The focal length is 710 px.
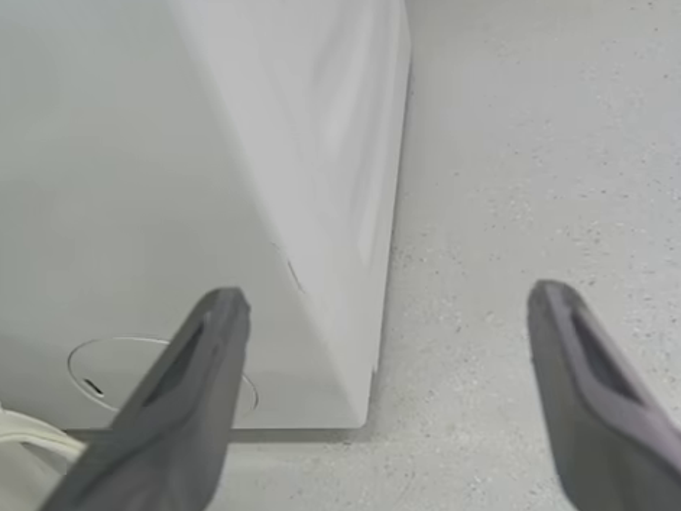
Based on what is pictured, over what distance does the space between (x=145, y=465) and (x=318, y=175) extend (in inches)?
11.38

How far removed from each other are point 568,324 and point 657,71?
2.069 feet

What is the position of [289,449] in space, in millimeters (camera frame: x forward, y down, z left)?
(477, 125, 33)

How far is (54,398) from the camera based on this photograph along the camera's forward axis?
453mm

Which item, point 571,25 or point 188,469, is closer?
point 188,469

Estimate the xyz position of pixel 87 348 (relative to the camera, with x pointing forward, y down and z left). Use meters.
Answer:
(0.398, 0.049, 0.136)

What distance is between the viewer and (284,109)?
0.315 m

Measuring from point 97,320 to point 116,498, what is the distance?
1.040 ft

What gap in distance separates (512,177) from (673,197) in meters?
0.128

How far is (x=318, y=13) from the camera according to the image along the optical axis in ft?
1.232

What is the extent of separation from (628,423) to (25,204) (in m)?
0.284

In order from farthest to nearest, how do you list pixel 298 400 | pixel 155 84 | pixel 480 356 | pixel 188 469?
pixel 480 356 > pixel 298 400 > pixel 155 84 > pixel 188 469

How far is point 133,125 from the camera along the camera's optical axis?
263 mm

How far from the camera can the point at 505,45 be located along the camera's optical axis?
71.6 centimetres

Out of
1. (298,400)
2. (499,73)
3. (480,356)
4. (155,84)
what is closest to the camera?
(155,84)

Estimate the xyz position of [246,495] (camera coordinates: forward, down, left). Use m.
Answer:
(0.464, 0.150, 0.059)

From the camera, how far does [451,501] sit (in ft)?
1.417

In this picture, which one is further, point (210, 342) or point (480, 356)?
point (480, 356)

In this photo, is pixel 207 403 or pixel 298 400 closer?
pixel 207 403

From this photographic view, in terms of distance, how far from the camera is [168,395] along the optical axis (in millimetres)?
87

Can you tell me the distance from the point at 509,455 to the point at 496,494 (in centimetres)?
2.6

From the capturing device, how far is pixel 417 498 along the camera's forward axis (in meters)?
0.438

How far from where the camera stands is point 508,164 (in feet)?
1.982
